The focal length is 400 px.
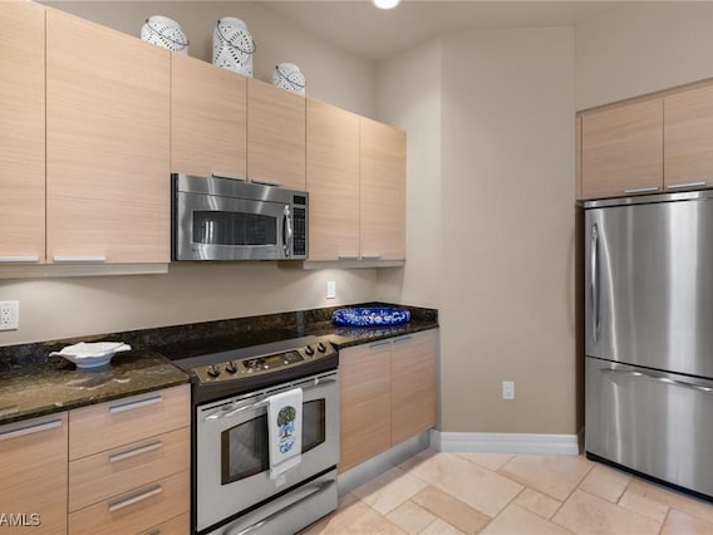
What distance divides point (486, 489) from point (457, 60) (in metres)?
2.81

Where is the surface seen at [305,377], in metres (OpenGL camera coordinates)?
(-0.26, -0.56, -2.03)

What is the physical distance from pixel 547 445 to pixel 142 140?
3.09 metres

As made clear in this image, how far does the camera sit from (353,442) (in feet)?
7.70

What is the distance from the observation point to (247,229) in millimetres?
2127

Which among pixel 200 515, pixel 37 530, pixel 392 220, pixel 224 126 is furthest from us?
pixel 392 220

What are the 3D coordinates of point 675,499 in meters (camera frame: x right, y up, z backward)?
(1.80, -1.31, -2.28)

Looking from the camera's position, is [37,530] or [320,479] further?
[320,479]

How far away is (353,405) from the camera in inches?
92.1

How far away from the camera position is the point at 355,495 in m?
2.35

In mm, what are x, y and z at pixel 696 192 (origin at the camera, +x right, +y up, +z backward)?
(1868, 410, -2217)

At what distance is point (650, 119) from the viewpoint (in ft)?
8.05

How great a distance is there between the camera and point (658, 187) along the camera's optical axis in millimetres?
2420

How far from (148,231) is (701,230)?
2.87 meters

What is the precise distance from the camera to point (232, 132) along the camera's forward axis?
2.09 meters

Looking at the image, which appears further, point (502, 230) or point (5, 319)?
point (502, 230)

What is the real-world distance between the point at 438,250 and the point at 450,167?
0.59m

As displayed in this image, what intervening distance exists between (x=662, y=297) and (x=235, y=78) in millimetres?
2685

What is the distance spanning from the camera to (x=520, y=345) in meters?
2.82

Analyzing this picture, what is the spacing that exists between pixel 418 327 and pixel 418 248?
612 millimetres

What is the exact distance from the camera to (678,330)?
2289 mm

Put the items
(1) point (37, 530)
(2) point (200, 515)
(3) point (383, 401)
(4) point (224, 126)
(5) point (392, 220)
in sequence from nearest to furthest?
(1) point (37, 530) < (2) point (200, 515) < (4) point (224, 126) < (3) point (383, 401) < (5) point (392, 220)
